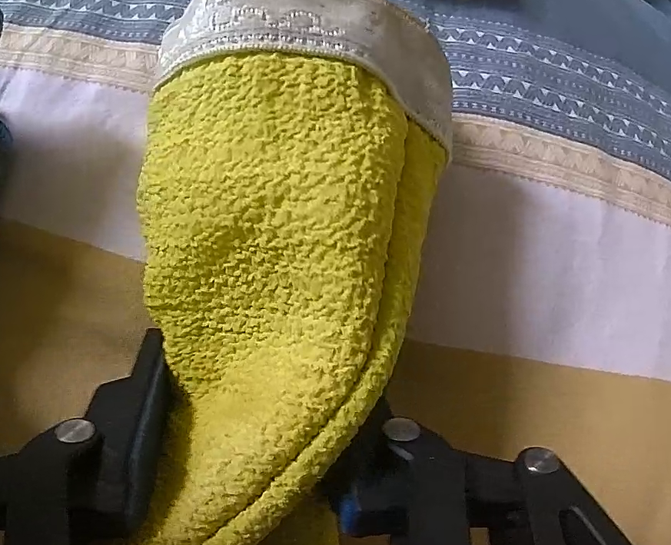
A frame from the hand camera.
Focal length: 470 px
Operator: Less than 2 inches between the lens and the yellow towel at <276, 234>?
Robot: no
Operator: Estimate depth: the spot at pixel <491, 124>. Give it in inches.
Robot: 5.2
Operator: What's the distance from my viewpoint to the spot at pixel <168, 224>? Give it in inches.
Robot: 3.4
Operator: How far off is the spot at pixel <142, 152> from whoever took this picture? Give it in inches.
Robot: 4.6
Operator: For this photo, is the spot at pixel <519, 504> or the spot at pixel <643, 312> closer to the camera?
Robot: spot at pixel <519, 504>
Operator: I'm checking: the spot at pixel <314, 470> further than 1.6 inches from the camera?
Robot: yes
